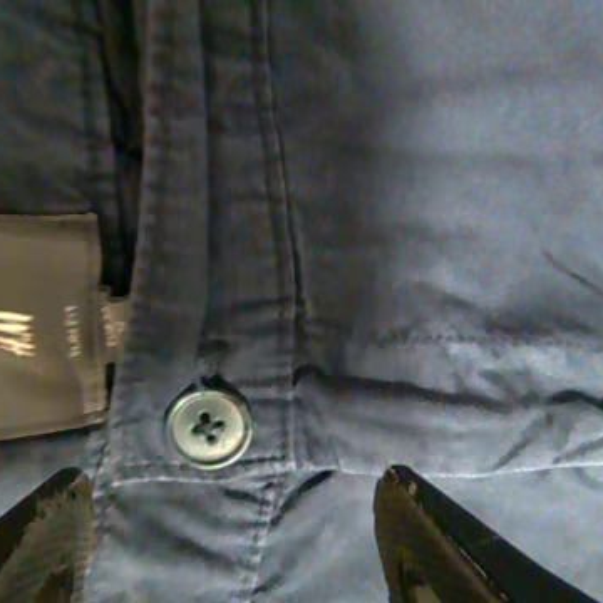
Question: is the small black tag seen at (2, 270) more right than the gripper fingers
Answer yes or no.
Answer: No

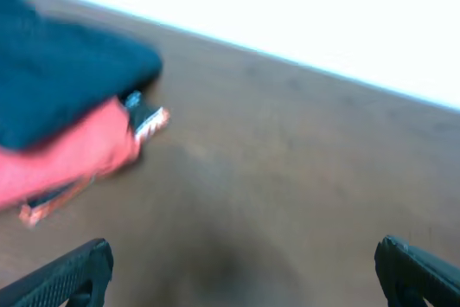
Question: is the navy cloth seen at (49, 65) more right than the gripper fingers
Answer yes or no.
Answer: No

